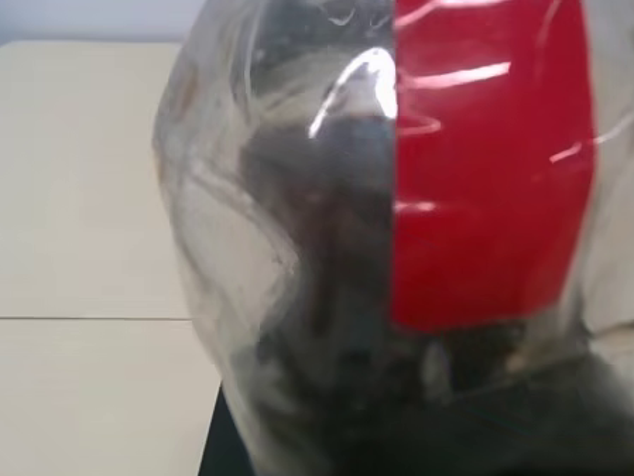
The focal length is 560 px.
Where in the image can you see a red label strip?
(485, 93)

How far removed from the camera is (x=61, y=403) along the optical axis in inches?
8.42

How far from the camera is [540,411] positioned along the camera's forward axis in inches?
3.00

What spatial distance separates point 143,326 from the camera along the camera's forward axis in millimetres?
241

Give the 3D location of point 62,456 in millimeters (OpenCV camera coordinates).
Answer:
(-86, 74, 197)

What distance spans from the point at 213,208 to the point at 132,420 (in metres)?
0.087

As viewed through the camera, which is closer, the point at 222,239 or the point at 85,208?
the point at 222,239

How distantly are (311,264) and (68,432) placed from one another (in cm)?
12.1

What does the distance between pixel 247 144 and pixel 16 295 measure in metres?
0.147

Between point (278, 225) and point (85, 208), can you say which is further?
point (85, 208)

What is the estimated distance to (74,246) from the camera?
0.938 feet

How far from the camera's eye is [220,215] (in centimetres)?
17.5

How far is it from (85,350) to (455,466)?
0.199 meters

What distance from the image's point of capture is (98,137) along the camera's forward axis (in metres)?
0.383

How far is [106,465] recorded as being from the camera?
0.194m

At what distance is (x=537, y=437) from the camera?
2.84 inches

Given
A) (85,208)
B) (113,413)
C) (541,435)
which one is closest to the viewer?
(541,435)

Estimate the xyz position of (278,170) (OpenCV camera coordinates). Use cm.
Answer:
(-1.1, -2.0, 16.6)
